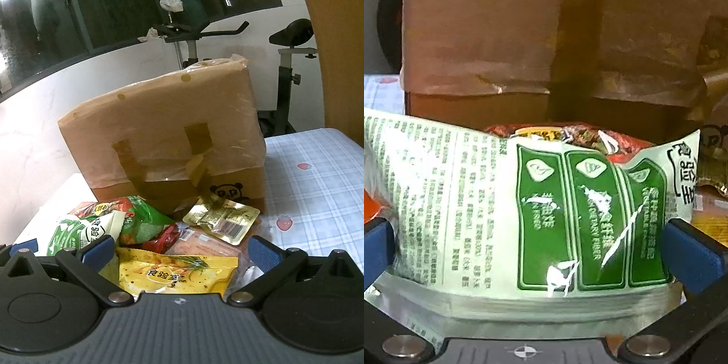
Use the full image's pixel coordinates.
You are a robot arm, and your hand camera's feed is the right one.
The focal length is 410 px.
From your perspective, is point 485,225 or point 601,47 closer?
point 485,225

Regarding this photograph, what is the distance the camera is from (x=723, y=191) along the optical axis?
10.19 inches

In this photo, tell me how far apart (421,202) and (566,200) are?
0.043 m

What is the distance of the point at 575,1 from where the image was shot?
233 mm

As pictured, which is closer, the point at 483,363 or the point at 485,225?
the point at 483,363

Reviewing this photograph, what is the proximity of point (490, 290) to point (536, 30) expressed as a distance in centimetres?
17.6

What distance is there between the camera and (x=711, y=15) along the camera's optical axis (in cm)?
25.1

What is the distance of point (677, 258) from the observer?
0.118 meters

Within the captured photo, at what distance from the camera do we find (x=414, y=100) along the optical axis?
25.7 centimetres

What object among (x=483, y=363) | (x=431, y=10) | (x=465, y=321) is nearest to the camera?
(x=483, y=363)

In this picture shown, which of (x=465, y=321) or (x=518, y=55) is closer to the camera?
(x=465, y=321)

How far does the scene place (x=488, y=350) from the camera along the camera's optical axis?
64 millimetres

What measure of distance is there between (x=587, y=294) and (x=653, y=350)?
0.055 meters

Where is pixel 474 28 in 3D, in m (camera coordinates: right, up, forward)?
(-0.043, 0.090, 0.234)

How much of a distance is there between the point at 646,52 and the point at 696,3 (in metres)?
0.048

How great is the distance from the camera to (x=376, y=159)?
0.123 m

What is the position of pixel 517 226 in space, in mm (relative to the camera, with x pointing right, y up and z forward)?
(-8, -13, 117)

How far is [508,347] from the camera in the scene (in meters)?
0.066

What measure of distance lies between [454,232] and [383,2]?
1.245 metres

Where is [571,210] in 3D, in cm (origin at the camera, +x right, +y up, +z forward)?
(0.7, -0.8, 12.2)

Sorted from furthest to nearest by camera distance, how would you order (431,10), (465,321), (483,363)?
(431,10) → (465,321) → (483,363)

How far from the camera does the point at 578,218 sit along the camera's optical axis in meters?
0.122

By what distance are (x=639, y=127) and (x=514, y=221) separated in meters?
0.194
